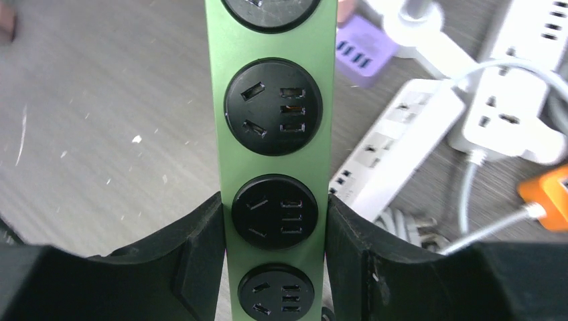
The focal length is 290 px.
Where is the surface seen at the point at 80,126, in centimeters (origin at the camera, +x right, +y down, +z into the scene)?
(-26.2, -4.9, 37.5)

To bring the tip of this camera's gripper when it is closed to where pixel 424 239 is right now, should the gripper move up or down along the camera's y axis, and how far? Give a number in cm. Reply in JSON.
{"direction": "down", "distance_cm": 5.2}

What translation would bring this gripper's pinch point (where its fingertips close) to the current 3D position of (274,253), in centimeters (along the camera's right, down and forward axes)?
(0.1, 2.2, -1.9)

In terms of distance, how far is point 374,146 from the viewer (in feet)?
0.88

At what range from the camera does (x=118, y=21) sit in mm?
387

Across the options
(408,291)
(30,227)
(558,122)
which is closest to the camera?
(408,291)

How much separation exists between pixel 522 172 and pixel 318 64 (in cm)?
28.8

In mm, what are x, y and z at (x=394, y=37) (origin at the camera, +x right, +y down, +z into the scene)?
(116, -130, 295)

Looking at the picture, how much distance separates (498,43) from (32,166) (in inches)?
21.58

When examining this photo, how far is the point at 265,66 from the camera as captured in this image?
10.1cm

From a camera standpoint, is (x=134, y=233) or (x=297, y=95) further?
(x=134, y=233)

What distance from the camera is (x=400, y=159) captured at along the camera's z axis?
250mm

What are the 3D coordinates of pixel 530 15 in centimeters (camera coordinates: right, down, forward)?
(22.0, -13.1, 25.2)

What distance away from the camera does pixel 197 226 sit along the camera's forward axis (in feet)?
0.31

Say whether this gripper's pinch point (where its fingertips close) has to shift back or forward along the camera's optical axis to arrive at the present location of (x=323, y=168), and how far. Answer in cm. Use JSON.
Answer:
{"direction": "back", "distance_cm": 3.2}

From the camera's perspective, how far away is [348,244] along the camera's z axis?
0.266 feet

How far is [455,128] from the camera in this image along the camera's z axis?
0.27 metres

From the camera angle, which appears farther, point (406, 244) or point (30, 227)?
point (30, 227)

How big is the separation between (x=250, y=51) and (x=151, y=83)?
31.1cm

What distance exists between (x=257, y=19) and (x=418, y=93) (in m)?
0.21

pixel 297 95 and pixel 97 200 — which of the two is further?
pixel 97 200

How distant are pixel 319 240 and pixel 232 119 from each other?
2.56 inches

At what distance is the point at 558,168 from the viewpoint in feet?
0.81

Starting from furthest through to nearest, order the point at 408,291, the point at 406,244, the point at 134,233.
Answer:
the point at 134,233 → the point at 406,244 → the point at 408,291

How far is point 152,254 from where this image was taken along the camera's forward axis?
0.07 m

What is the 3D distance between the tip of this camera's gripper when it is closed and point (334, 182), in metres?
0.15

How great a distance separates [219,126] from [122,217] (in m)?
0.30
